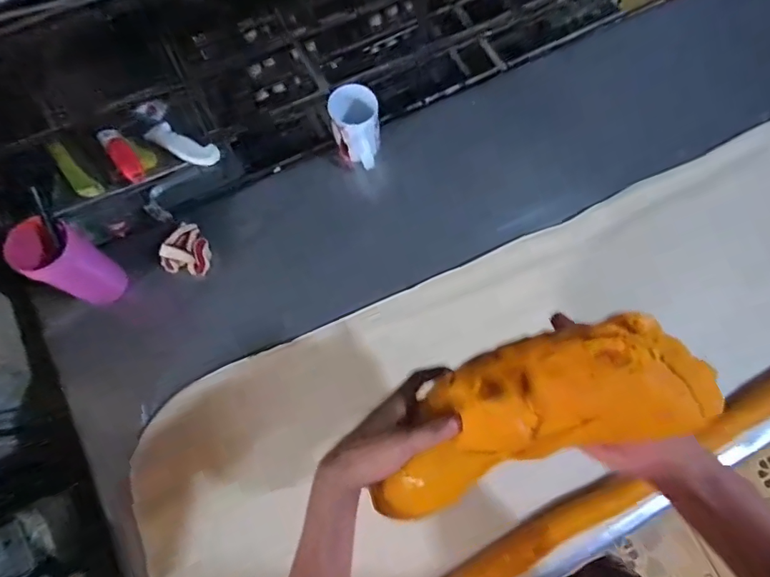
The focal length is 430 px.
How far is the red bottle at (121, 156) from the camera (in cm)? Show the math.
Opposite edges: (106, 129), (140, 182)
Actual size ≈ 9.7 cm
Size in pixels = sqrt((140 - 106)^2 + (182 - 129)^2) = 63 px
Depth = focal length * actual size / size in pixels = 430 * 9.7 / 63 = 66.2 cm
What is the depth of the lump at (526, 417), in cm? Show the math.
Opposite edges: (371, 490), (718, 382)
Actual size ≈ 32.7 cm
Size in pixels = sqrt((718 - 371)^2 + (490 - 382)^2) = 363 px
Depth = focal length * actual size / size in pixels = 430 * 32.7 / 363 = 38.7 cm
